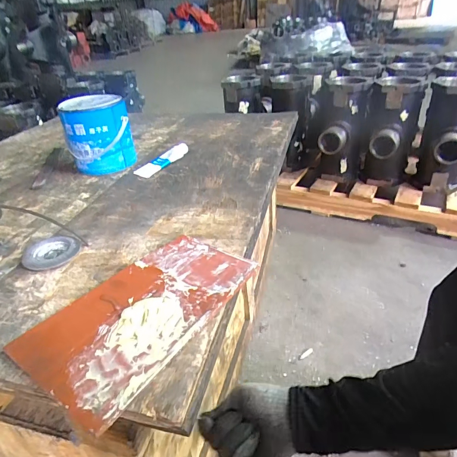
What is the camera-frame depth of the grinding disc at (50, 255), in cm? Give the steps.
Edge pixels: (21, 263), (81, 243)
Real size parallel to the image plane ≈ 10.7 cm
Size in the image = √((81 − 21)² + (263 − 243)²) = 63 px
Focal length ≈ 350 px
Depth = focal length × real size ÷ size in the image = 350 × 10.7 ÷ 63 = 59.4 cm
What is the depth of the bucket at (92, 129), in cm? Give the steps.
Edge pixels: (88, 95), (107, 174)
Real size parallel to the image plane ≈ 20.7 cm
Size in the image = √((107 − 88)² + (174 − 95)²) = 81 px
Depth = focal length × real size ÷ size in the image = 350 × 20.7 ÷ 81 = 89.4 cm
